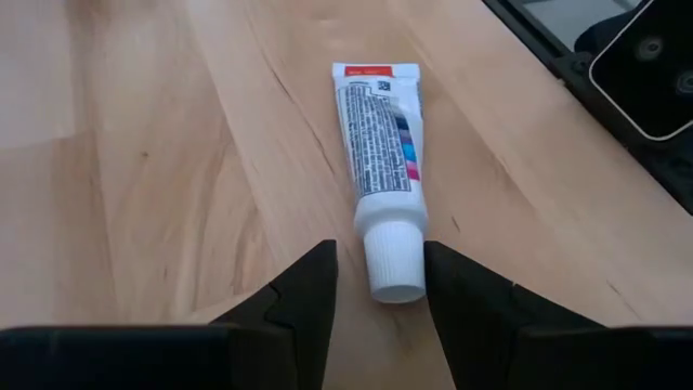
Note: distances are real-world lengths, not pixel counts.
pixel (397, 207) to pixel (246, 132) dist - 6.6 centimetres.
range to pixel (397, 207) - 10.0 centimetres.
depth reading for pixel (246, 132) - 13.0 centimetres.
